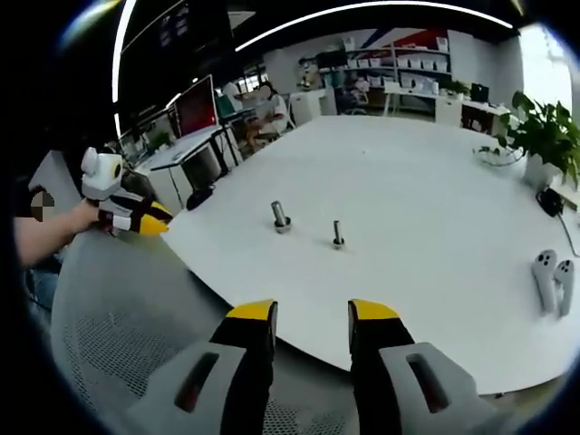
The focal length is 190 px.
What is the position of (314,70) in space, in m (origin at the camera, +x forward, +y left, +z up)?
(3.832, -0.291, 3.757)

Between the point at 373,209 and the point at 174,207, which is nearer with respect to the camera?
the point at 373,209

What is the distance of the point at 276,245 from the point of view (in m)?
0.379

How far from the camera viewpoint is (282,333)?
0.784ft

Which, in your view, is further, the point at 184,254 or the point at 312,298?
the point at 184,254

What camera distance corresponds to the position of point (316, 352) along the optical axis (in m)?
0.208

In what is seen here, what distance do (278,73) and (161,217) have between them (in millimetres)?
5812

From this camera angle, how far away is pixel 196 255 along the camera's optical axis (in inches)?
15.98

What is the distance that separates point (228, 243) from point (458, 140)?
0.978 metres

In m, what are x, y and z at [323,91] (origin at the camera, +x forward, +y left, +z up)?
(3.682, -0.467, 2.859)

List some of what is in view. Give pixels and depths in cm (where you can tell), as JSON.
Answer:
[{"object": "thick stud", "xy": [280, 217], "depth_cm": 38.2}, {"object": "grey mesh chair", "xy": [118, 335]}, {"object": "thin threaded stud", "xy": [337, 235], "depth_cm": 32.4}]

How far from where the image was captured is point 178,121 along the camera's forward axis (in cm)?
80.7

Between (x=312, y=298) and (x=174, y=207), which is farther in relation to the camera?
(x=174, y=207)

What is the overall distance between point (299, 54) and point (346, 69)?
1511 mm

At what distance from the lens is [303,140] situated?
0.855 metres

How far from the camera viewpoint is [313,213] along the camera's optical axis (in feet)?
1.410

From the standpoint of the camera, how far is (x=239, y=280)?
32.9cm

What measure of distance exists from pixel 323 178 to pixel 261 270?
0.316m
